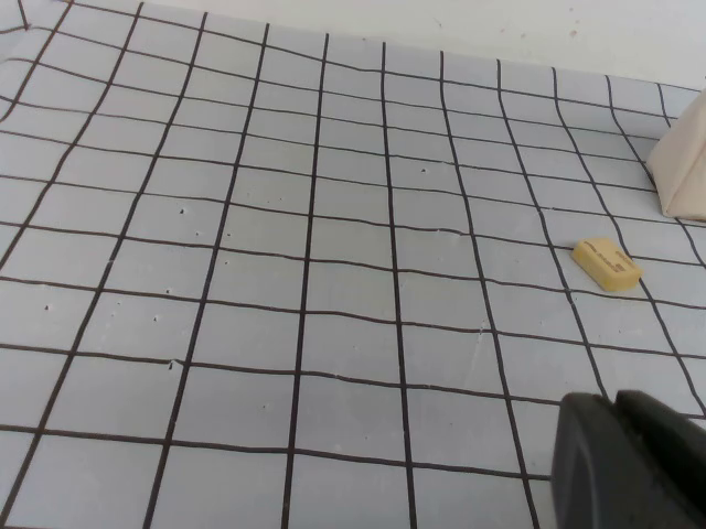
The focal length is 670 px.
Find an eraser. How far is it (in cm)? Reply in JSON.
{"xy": [607, 263], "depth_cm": 41.2}
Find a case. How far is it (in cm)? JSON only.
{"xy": [686, 175], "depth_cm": 45.5}
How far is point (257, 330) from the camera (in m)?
0.335
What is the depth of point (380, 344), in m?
0.343
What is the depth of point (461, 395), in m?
0.329
